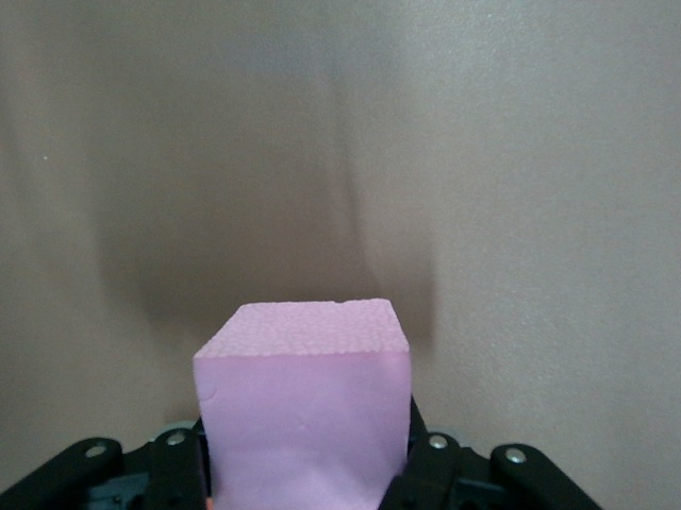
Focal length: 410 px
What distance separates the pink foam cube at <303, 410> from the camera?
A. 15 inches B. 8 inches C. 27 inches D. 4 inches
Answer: D
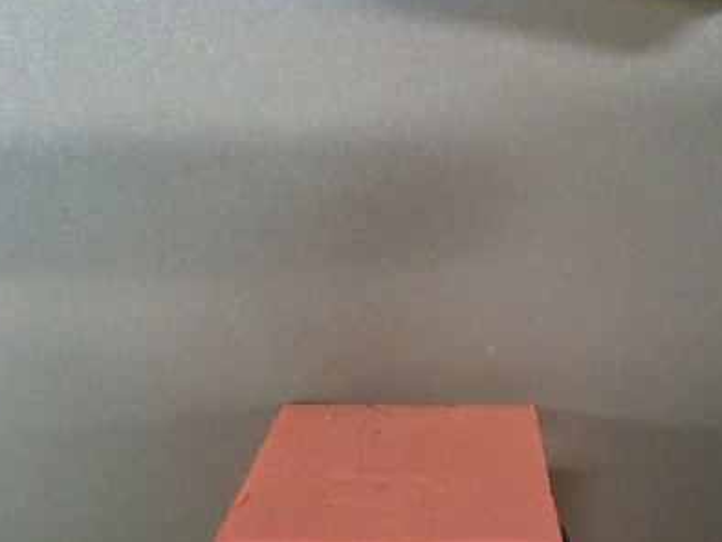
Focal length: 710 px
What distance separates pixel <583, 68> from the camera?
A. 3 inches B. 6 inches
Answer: B
